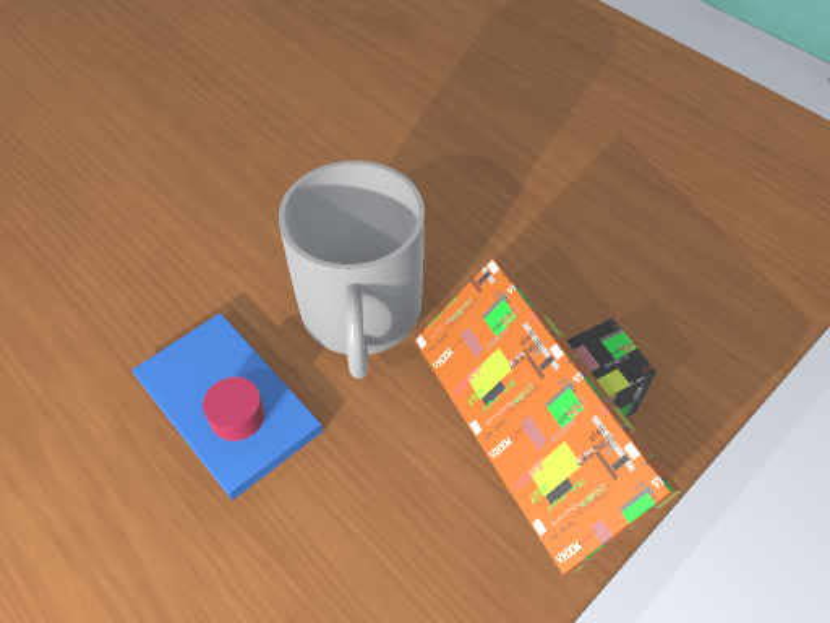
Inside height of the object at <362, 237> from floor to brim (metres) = 0.091
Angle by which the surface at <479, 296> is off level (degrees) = 44
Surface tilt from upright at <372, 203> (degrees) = 0
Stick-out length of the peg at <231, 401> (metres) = 0.018
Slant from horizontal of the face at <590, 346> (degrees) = 0
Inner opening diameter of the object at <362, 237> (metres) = 0.079
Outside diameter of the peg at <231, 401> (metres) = 0.033
